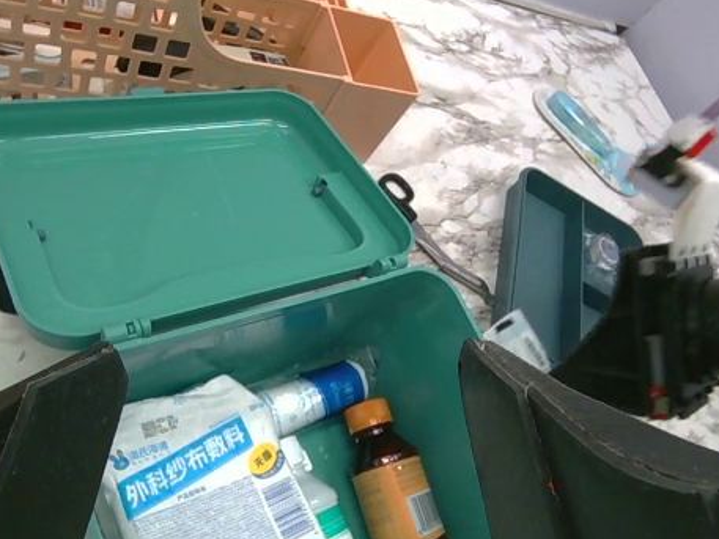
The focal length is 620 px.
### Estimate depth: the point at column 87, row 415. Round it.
5 inches

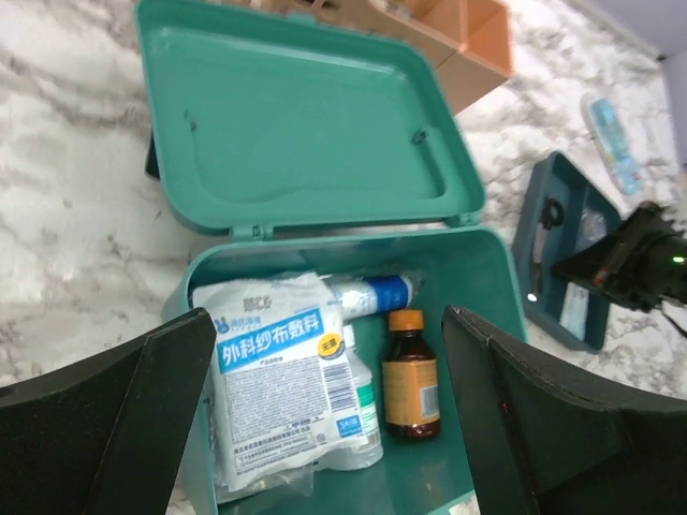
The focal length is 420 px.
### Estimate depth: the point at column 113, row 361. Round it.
4 inches

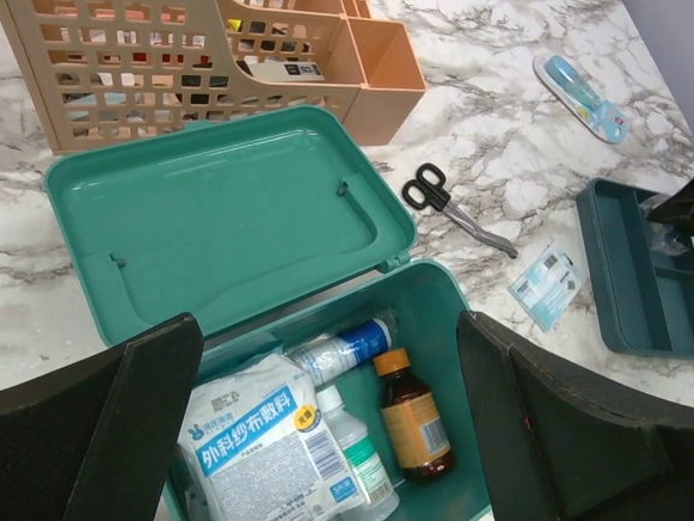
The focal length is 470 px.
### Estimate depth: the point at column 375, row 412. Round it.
15 inches

